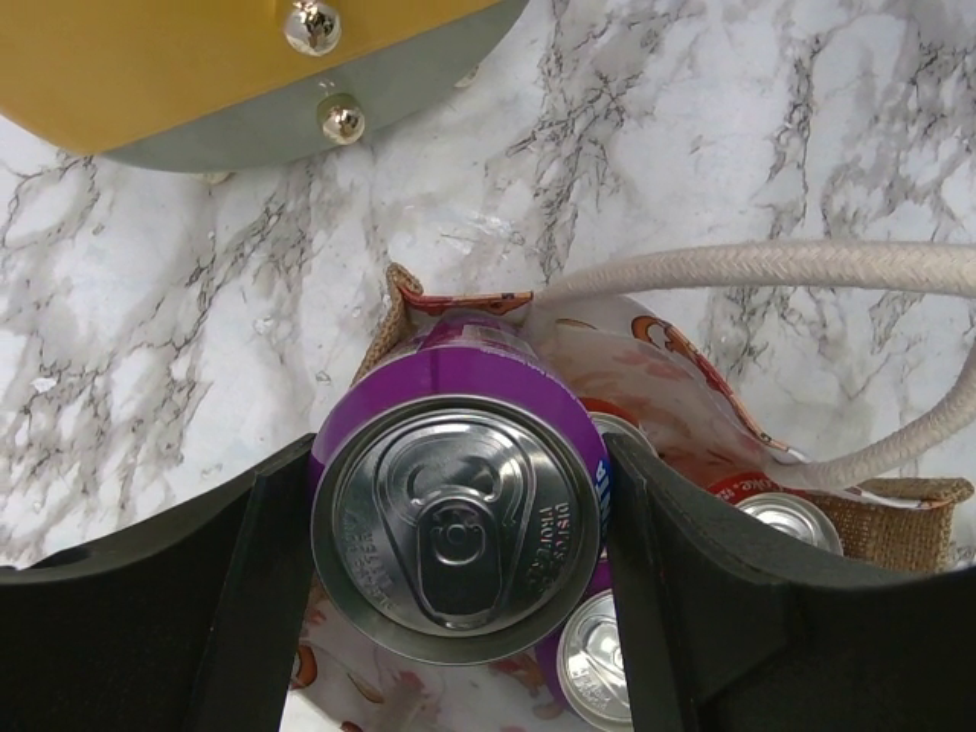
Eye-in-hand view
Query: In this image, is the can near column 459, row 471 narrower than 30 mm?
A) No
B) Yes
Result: A)
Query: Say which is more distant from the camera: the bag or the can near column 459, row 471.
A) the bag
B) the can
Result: A)
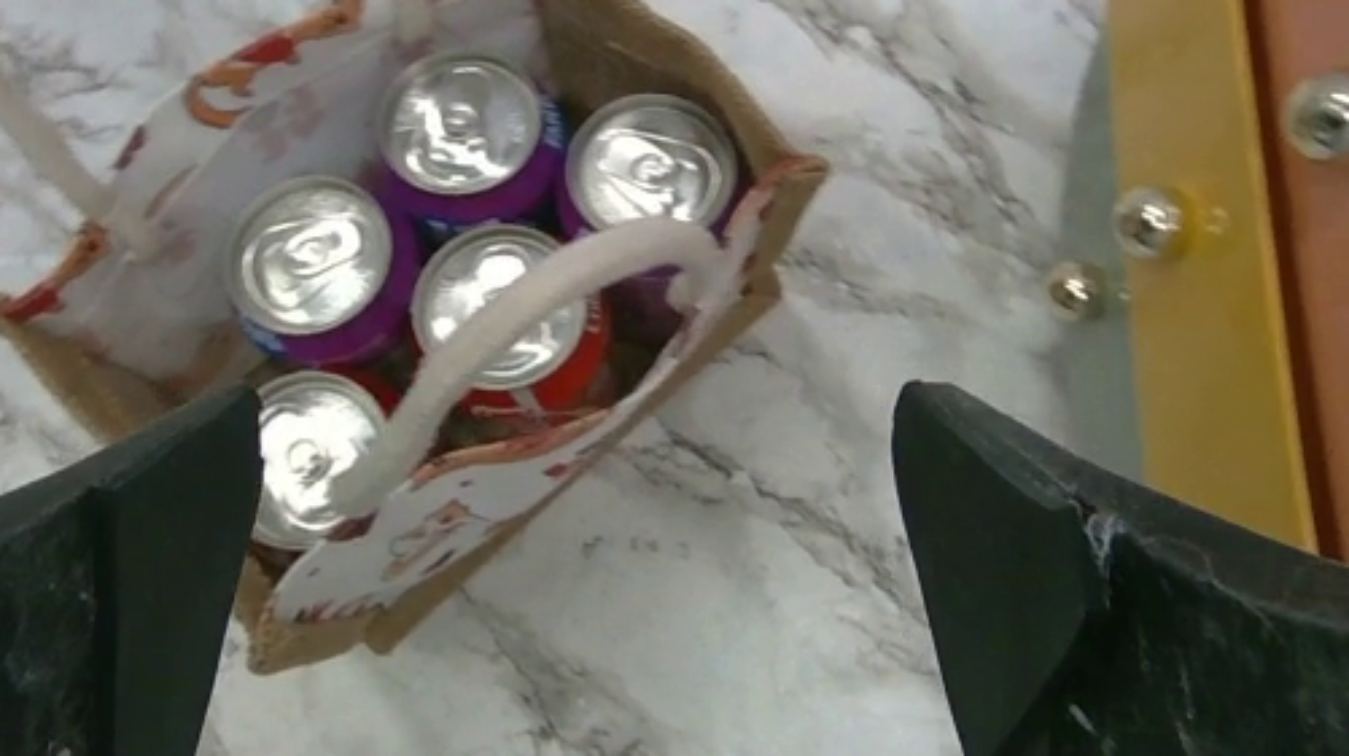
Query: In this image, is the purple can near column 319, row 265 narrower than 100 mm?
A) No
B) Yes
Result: B)
